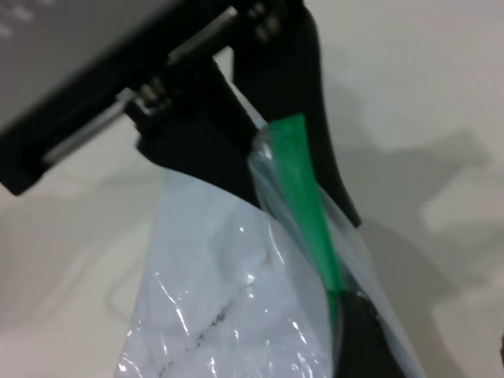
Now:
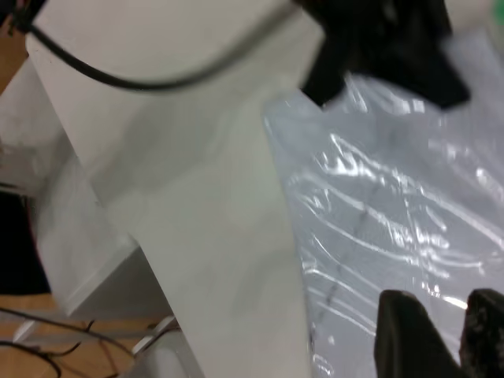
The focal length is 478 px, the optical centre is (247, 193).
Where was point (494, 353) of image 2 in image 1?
on the gripper
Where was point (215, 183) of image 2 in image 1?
[57, 310]
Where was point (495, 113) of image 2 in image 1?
[473, 227]
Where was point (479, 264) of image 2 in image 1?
out of view
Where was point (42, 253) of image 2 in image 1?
out of view
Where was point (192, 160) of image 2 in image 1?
[32, 273]
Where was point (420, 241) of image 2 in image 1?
out of view
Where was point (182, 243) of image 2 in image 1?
out of view
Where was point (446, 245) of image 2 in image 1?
out of view
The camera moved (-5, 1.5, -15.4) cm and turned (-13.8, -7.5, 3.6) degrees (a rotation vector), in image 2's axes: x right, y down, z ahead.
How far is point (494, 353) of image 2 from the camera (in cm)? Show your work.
Match in image 1: it moves with the camera, so can't triangulate
Estimated depth ≈ 11.3 cm
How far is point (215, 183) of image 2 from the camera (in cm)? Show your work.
Match in image 1: (57, 310)
Lens distortion: small
With the camera's turn undone = (57, 310) rotated by (13.8, 7.5, -3.6) degrees = (135, 199)
Shift in x = 135 - 215 = -80 px
Pixels from centre = 135 - 247 = -112 px
Depth = (focal length × move right - pixels from centre × move ahead) / shift = (478 × (-5) - (-112) × (-15.4)) / (-80) = (-2390 - 1724.8) / (-80) = -4114.8 / (-80) = 51.4 cm
